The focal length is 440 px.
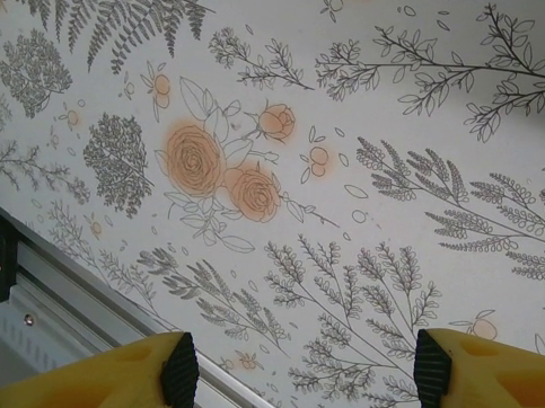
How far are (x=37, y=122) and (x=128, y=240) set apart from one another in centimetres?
10.5

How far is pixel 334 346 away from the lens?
22.0 cm

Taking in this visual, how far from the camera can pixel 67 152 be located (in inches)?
11.58

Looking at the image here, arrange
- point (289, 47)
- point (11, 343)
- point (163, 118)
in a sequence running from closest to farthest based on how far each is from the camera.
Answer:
point (289, 47)
point (163, 118)
point (11, 343)

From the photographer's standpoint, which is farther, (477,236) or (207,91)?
(207,91)

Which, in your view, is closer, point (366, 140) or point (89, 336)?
point (366, 140)

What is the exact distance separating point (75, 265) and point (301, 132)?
0.691 ft

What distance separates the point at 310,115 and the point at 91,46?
0.480 feet

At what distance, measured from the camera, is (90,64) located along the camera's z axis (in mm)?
261

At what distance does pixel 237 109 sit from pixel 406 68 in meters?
0.08

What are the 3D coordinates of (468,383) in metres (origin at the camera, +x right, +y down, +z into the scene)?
(0.030, 0.028, 0.067)

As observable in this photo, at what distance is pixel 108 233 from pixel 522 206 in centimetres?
24.0

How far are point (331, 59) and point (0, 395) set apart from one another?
0.519 feet

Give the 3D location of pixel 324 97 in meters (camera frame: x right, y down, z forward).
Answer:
(0.023, -0.046, 0.188)

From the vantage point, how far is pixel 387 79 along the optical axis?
172 millimetres

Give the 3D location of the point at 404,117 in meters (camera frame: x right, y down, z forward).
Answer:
(0.053, -0.035, 0.172)

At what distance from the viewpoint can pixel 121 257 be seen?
29.1cm

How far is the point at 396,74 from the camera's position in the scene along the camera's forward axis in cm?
17.0

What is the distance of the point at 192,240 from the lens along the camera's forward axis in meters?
0.25

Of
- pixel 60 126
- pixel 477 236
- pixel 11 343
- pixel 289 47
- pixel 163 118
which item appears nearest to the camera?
pixel 477 236

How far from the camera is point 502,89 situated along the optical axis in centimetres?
15.1

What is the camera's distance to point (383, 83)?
0.569 feet

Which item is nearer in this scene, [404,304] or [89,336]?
[404,304]
